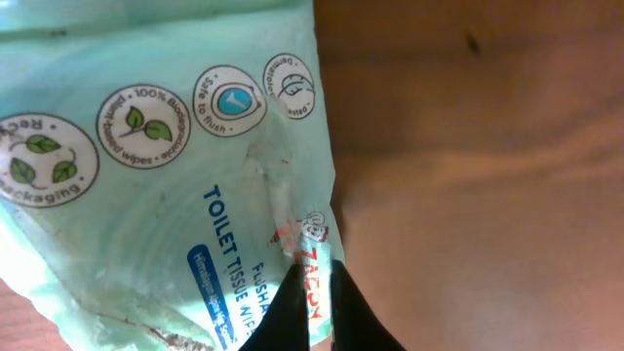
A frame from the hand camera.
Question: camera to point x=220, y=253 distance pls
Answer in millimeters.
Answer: 97 millimeters

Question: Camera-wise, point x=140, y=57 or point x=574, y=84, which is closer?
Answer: point x=140, y=57

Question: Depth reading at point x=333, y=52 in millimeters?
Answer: 89 millimeters

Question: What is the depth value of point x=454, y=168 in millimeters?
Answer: 116 millimeters

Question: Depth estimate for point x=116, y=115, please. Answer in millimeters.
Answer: 77 millimeters

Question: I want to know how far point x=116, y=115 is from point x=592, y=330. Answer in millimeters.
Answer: 280 millimeters

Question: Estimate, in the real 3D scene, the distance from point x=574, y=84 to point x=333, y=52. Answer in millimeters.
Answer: 90 millimeters

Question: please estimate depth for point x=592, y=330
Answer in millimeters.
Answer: 198 millimeters

